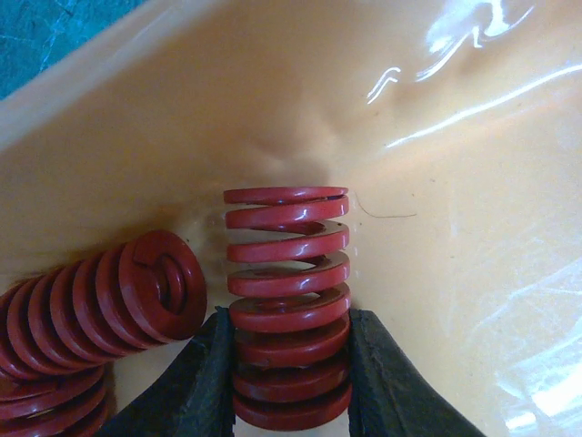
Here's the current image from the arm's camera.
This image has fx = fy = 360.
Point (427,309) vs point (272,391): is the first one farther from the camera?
yes
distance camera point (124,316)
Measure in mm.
~87 millimeters
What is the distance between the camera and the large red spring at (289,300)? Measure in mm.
~79 millimeters
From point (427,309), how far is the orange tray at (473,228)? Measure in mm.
~25 millimeters
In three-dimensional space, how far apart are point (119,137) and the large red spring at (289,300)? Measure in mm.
~50 millimeters
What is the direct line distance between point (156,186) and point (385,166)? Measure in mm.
~61 millimeters
